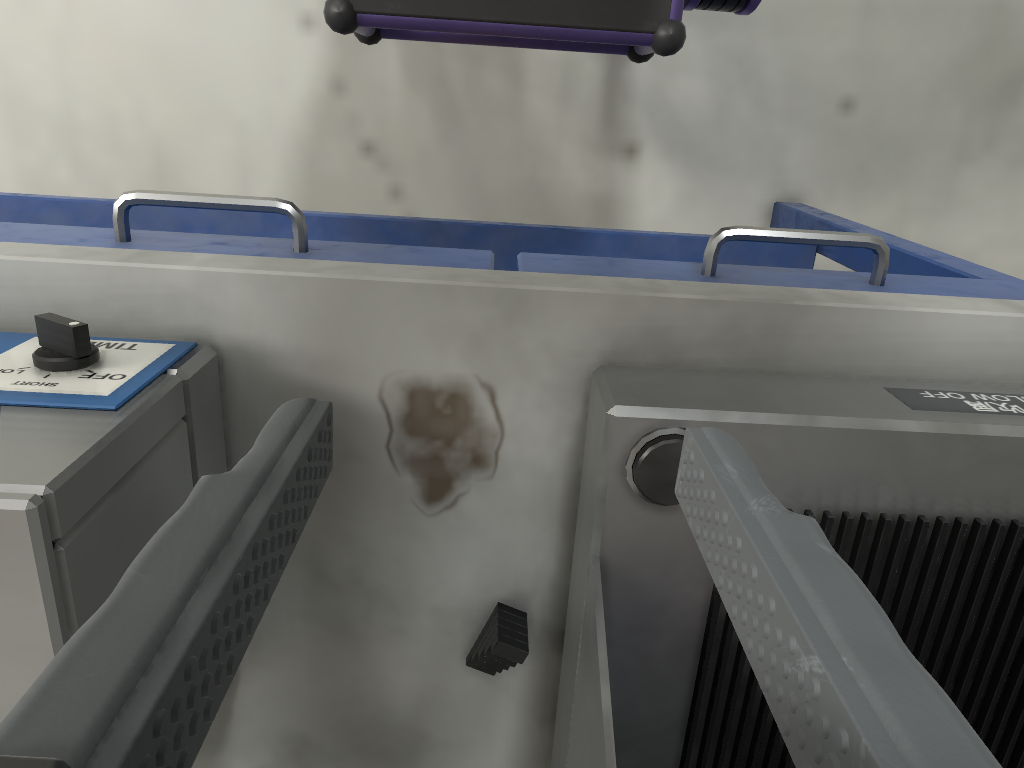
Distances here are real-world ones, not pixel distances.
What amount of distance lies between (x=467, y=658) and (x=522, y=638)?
0.066m

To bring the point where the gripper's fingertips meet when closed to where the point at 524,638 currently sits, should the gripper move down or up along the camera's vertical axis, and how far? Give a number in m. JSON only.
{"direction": "down", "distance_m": 0.173}

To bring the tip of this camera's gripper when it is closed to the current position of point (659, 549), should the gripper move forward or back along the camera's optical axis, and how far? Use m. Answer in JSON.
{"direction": "forward", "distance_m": 0.296}

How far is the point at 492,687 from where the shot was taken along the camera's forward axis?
1.977 ft

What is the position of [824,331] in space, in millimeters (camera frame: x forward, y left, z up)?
(498, -209, 35)

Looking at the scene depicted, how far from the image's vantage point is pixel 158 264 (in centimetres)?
47.8

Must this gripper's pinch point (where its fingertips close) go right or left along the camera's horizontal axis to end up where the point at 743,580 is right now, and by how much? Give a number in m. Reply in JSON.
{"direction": "right", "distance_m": 0.040}

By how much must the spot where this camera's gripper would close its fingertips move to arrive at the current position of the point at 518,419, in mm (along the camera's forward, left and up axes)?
(350, -5, -10)

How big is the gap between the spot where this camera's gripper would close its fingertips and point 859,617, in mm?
83

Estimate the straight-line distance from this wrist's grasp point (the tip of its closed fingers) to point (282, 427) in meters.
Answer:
0.049

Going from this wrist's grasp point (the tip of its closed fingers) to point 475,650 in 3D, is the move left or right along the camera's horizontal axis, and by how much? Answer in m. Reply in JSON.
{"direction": "left", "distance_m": 0.027}

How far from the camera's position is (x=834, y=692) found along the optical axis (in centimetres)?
9.1

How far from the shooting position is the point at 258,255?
572 mm

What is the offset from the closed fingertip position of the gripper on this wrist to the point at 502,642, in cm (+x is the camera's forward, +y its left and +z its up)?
(36.4, 0.6, -17.1)

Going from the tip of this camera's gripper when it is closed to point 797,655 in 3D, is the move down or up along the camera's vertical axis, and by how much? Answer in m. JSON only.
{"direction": "down", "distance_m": 0.023}

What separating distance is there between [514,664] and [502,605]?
0.044 meters

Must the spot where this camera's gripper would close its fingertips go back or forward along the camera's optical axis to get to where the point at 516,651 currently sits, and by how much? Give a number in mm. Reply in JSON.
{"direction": "forward", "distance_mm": 366}

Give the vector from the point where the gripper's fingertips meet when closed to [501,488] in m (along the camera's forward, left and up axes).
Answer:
(0.370, 0.007, -0.061)

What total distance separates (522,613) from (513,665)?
0.040m

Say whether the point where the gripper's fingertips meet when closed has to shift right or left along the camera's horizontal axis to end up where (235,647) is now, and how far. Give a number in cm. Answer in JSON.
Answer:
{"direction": "left", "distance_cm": 3.9}
